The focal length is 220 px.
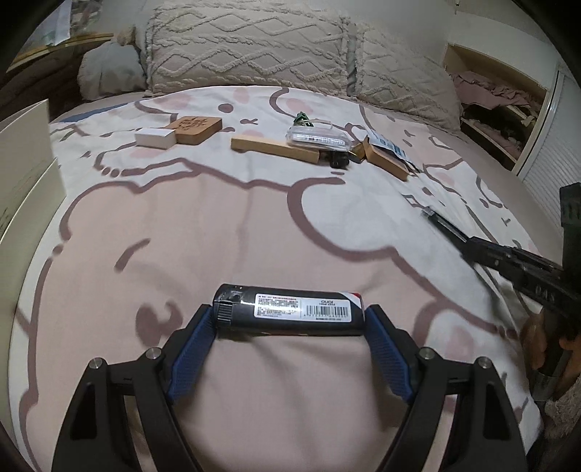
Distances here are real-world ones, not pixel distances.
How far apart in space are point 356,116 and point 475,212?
0.915 feet

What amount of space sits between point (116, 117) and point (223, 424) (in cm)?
45.4

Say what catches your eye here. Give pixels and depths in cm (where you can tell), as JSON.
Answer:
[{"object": "patterned bedspread", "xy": [254, 218], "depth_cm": 15.9}, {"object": "open shelf", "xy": [498, 94]}, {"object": "pale box", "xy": [25, 174]}]

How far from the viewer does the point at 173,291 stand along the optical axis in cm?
11.4

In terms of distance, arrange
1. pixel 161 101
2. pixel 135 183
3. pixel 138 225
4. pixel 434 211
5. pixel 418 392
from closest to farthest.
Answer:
1. pixel 418 392
2. pixel 138 225
3. pixel 135 183
4. pixel 434 211
5. pixel 161 101

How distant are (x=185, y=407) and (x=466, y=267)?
0.24 m

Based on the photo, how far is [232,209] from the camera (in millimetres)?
163

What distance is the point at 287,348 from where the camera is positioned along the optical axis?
4.08 inches

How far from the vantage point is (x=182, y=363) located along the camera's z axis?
0.07 meters

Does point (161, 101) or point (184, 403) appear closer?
point (184, 403)

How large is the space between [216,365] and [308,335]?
1.92 inches

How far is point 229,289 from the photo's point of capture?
4.39 inches

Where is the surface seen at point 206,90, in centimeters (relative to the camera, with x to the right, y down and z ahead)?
(-14.2, -27.6, 29.7)

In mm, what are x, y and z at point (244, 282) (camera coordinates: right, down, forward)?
(-25, 19, 125)

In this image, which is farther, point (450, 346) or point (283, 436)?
point (450, 346)

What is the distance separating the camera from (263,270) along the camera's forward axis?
0.13m

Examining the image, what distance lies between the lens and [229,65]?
1.521ft

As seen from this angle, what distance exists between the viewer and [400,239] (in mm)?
167
